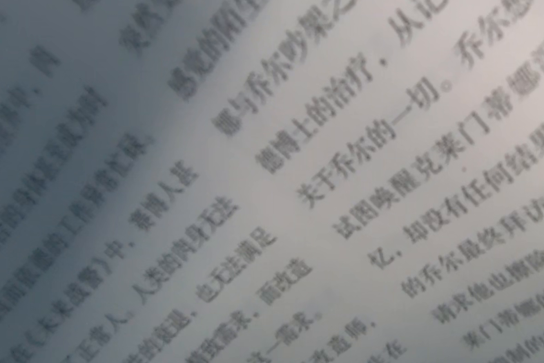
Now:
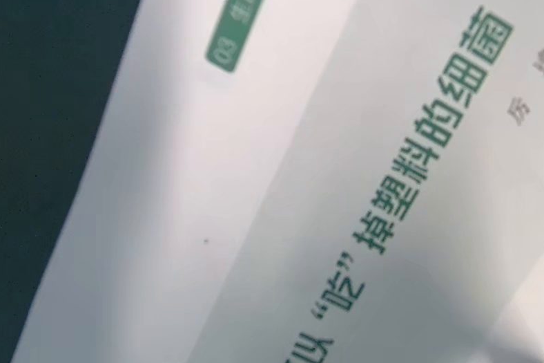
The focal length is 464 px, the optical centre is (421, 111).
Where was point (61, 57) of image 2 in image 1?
out of view
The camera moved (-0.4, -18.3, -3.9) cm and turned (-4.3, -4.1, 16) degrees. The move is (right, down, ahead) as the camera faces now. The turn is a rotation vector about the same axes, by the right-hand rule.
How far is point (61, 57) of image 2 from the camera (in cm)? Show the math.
In image 1: out of view, so can't triangulate
Estimated depth ≈ 7.8 cm
